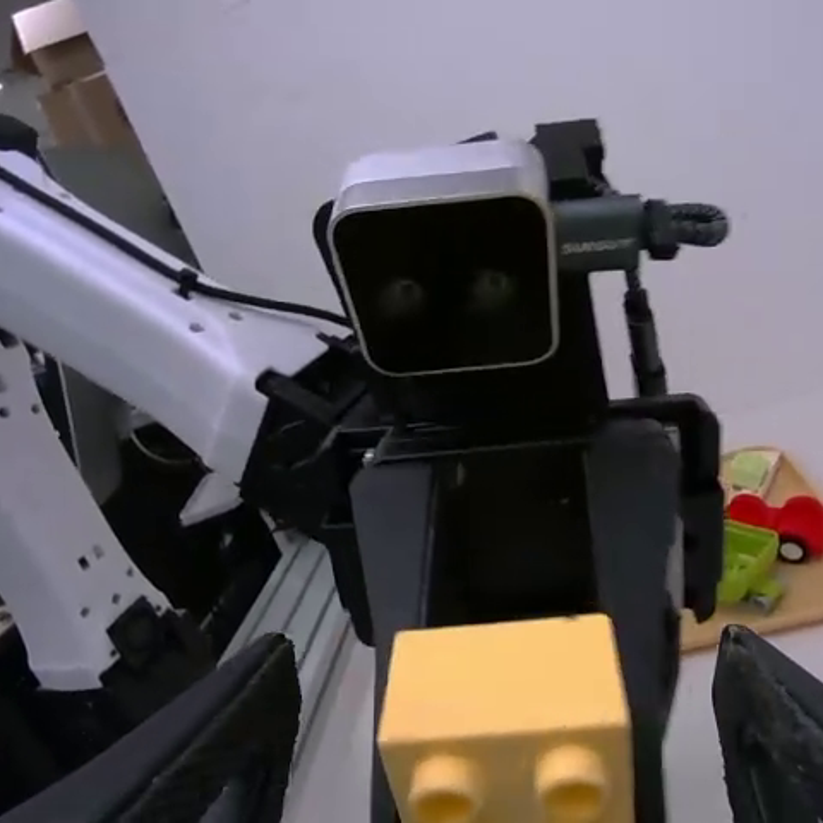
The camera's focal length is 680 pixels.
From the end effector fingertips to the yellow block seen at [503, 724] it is 1.3 cm.
